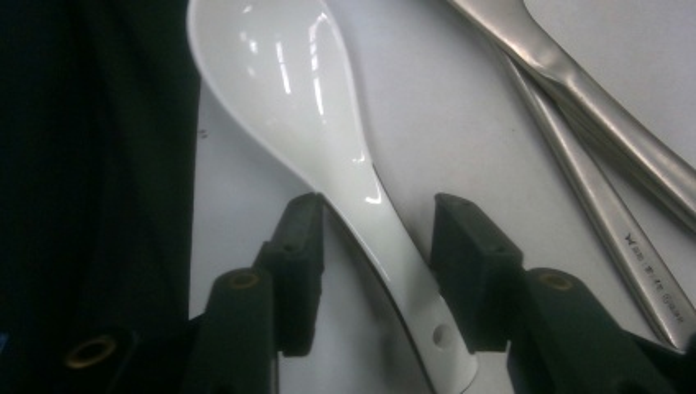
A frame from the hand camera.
What depth does the camera see the surface at (440, 127) at? Measure in cm. Roughly is fine. Leave out the unit. 11
Point to a spoon, then give the depth in cm. (288, 91), 10 centimeters
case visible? no
How far does the surface at (672, 146) lie from the point of view of this shot? Measure in cm. Roughly is fine. Leave out the unit. 11
